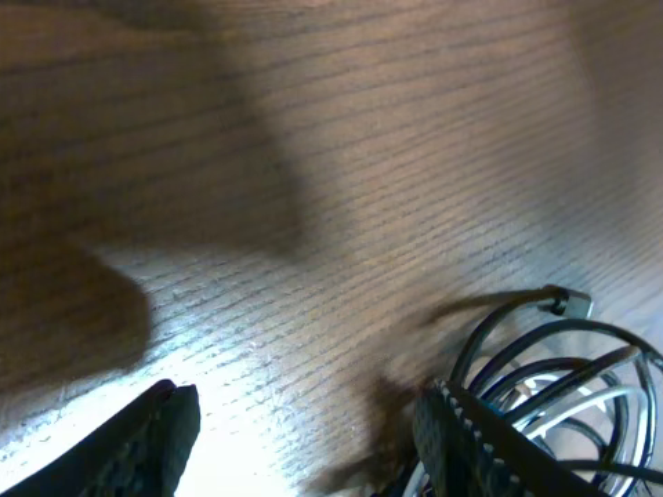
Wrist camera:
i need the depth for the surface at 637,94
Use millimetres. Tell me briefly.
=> Looking through the camera, the surface at 637,94 is about 196 millimetres away.
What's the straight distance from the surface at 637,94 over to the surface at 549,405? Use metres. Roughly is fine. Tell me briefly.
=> Taking depth into account, the surface at 637,94 and the surface at 549,405 are 0.14 metres apart.
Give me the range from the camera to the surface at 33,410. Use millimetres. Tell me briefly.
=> The z-distance from the camera to the surface at 33,410 is 92 millimetres.
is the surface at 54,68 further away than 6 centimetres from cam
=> Yes
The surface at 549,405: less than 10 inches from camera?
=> Yes
